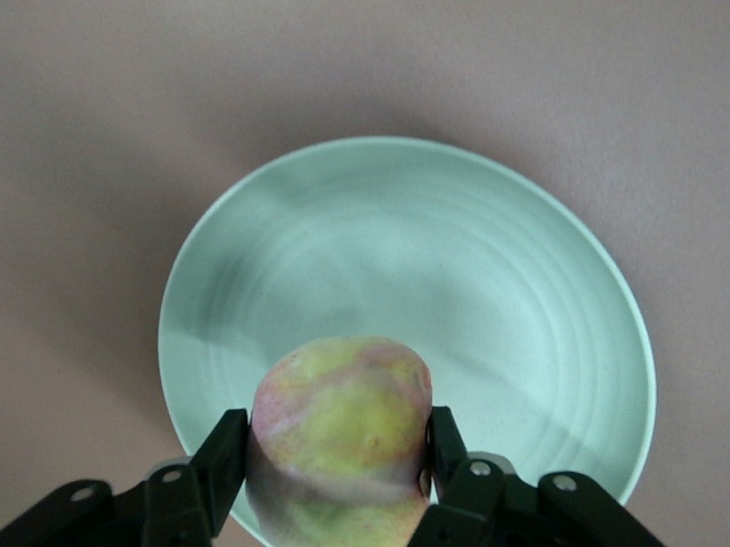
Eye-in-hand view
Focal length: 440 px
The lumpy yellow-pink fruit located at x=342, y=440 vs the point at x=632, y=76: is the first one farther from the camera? No.
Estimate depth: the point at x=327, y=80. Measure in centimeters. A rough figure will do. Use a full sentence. The range from the camera to the point at x=327, y=80 is 20 centimeters.
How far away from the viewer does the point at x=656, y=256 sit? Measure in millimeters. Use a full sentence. The point at x=656, y=256 lies at roughly 184 millimeters from the camera.
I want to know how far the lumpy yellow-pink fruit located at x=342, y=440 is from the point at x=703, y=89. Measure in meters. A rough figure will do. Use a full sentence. The straight-line distance between the lumpy yellow-pink fruit located at x=342, y=440 and the point at x=703, y=89 is 0.19 meters.
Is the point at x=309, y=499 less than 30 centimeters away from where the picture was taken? Yes.
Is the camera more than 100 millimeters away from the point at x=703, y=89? Yes.
